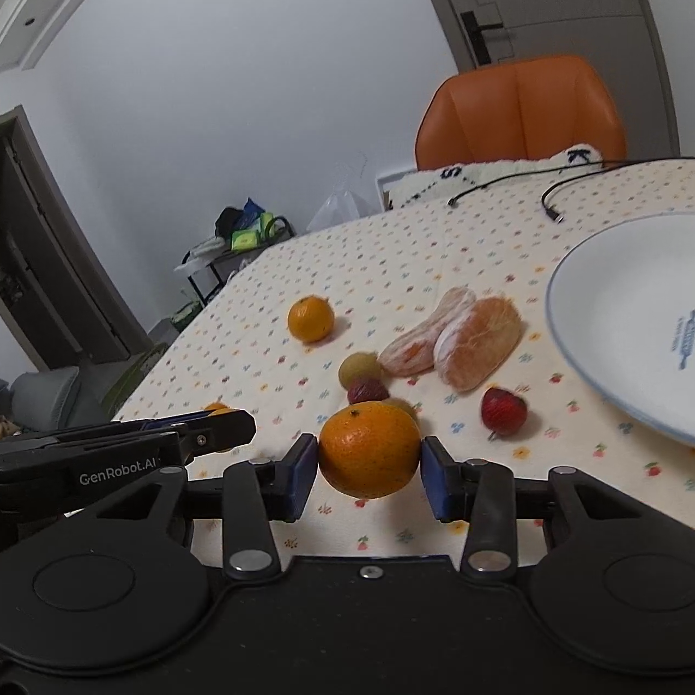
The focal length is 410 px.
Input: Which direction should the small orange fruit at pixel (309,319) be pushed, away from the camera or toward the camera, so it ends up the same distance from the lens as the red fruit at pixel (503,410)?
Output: toward the camera
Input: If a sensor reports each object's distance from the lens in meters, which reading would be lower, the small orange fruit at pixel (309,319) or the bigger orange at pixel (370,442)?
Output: the bigger orange
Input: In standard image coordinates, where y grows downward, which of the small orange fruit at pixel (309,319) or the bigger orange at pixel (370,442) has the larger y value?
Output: the bigger orange
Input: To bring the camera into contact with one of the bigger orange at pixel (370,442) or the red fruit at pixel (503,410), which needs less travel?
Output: the bigger orange
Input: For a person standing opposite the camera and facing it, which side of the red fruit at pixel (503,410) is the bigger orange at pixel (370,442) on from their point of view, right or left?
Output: right
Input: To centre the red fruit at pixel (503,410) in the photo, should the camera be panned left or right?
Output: right
